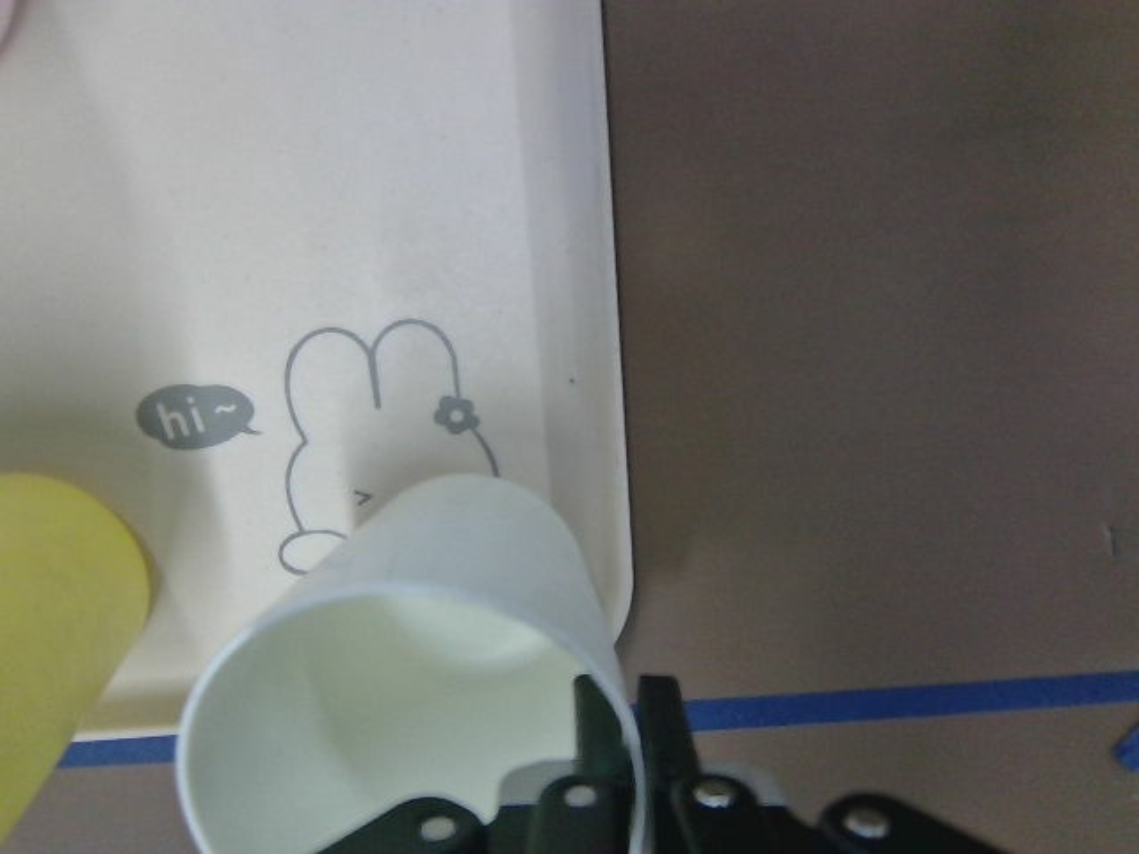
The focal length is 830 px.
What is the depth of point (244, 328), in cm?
19.6
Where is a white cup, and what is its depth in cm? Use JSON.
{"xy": [413, 668], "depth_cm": 20.9}
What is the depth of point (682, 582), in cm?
21.9
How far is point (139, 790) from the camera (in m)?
0.230
